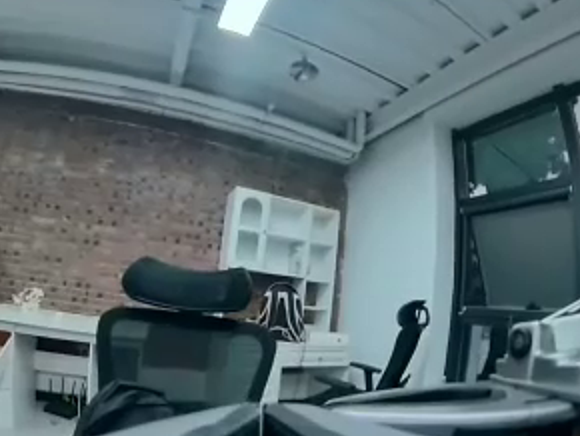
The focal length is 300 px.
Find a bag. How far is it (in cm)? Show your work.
Position in the image: (281, 307)
Endpoints: (281, 283), (281, 339)
Apparent size = 339 - 283 = 56 px
Real size: about 41.1 cm
Depth = focal length * real size / apparent size = 300 * 41.1 / 56 = 220.2 cm
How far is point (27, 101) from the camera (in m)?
2.022
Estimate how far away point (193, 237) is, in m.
2.479
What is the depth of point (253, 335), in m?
0.860
